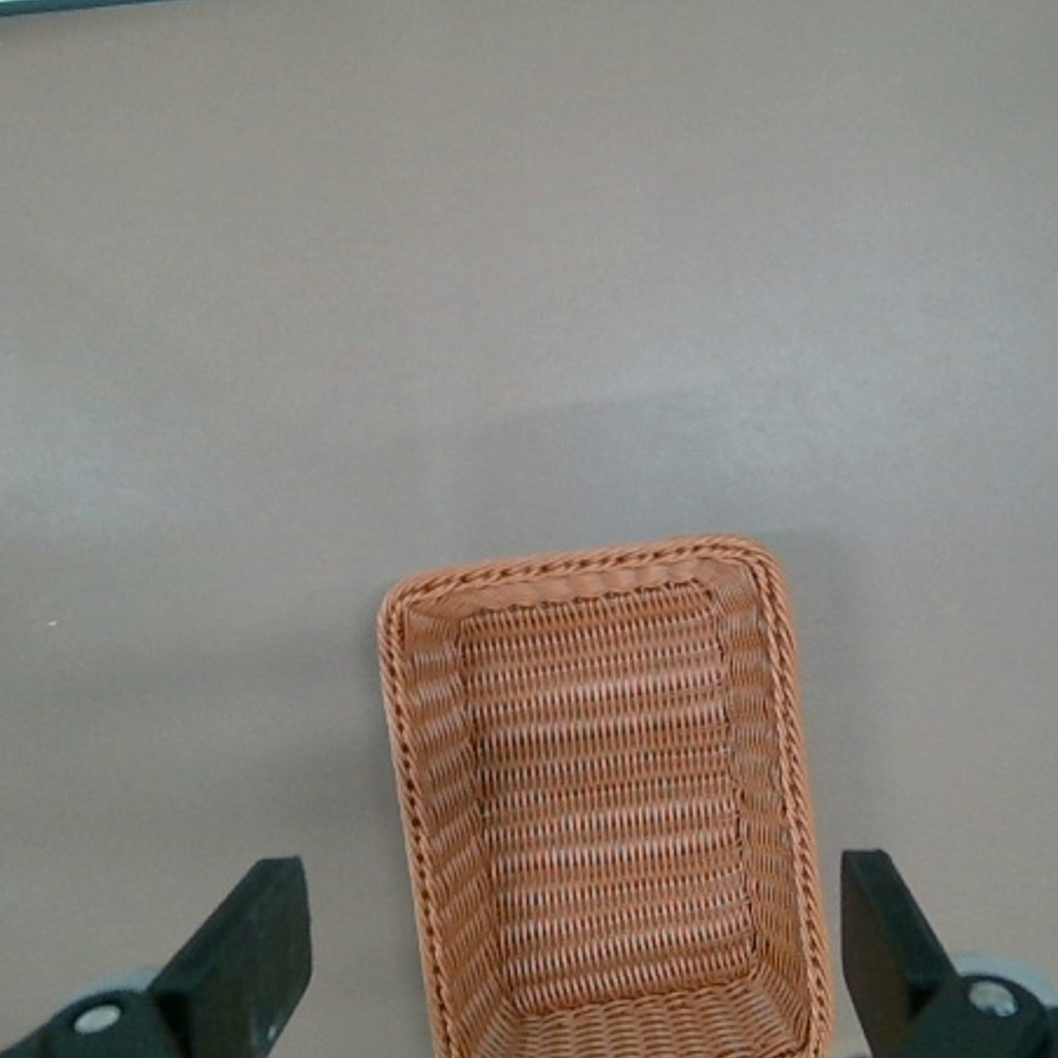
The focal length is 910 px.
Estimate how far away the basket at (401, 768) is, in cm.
54.6
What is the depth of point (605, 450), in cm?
59.2
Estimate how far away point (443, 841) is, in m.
0.562
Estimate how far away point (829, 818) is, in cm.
60.4
